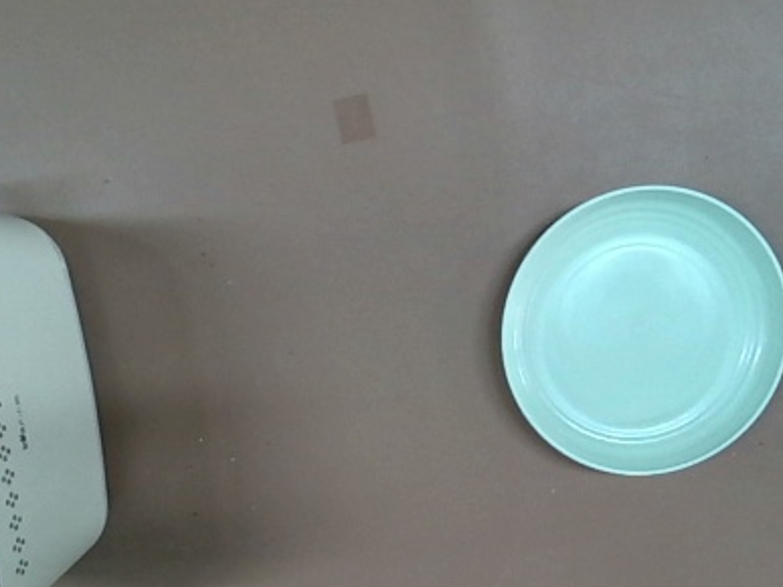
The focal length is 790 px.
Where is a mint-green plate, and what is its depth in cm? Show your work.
Position in the image: (646, 330)
Edge pixels: (646, 187), (646, 474)
Apparent size = 474 - 187 = 287 px
Physical size: about 20.0 cm
Depth = focal length * physical size / apparent size = 790 * 20.0 / 287 = 55.1 cm
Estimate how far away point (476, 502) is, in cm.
58.2
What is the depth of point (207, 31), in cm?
52.3
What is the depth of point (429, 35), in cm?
52.3
